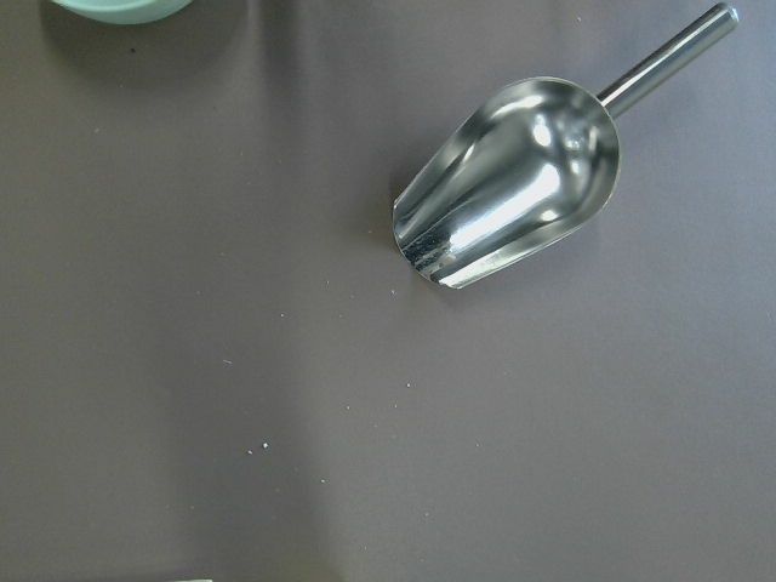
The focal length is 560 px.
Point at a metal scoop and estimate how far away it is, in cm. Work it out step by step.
Pixel: (526, 170)
Edge pixels: (417, 268), (682, 30)
Size in the image = √((682 − 417)² + (268 − 30)²) = 356 px
True size ≈ 22.3 cm
Distance = focal length × true size ÷ size in the image = 560 × 22.3 ÷ 356 = 35.1 cm
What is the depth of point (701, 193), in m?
0.387
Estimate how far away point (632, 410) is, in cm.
38.3
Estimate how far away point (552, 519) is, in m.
0.380
